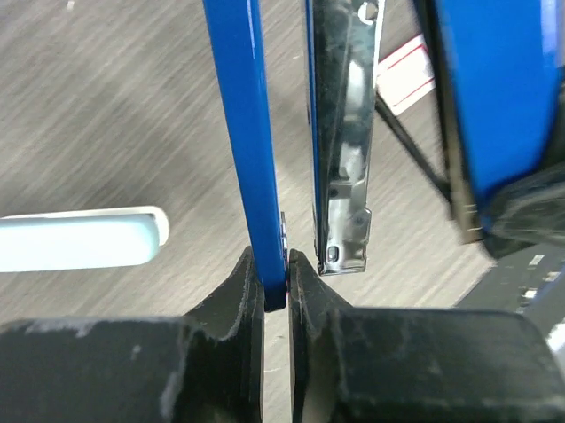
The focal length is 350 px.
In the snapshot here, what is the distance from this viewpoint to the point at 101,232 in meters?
0.193

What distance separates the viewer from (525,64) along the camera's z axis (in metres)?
0.070

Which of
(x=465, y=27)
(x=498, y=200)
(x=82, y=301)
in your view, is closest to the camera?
(x=465, y=27)

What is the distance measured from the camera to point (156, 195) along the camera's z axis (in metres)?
0.243

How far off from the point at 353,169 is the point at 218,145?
0.153 m

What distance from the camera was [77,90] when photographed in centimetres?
22.2

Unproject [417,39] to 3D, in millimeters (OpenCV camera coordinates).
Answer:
(99, -127, 255)

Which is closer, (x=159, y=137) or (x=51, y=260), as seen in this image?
(x=51, y=260)

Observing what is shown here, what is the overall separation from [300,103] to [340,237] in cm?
15.5

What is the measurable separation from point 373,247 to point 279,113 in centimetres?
13.1

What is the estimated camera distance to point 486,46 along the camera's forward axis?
68 mm

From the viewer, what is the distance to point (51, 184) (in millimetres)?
227

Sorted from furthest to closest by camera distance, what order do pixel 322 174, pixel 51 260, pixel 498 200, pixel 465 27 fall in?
1. pixel 51 260
2. pixel 322 174
3. pixel 498 200
4. pixel 465 27

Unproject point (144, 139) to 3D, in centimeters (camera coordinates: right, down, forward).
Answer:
(-9.4, -4.9, 23.5)

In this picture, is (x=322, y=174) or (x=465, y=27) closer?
(x=465, y=27)

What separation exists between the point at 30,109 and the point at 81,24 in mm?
62

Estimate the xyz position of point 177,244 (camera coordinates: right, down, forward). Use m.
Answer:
(-0.076, 0.024, 0.251)

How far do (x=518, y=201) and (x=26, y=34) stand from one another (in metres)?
0.271

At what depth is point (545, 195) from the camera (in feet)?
0.265

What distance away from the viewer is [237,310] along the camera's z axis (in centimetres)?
8.2

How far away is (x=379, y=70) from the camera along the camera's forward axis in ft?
0.825

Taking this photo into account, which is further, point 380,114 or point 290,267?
point 380,114

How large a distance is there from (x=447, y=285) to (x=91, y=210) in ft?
0.962
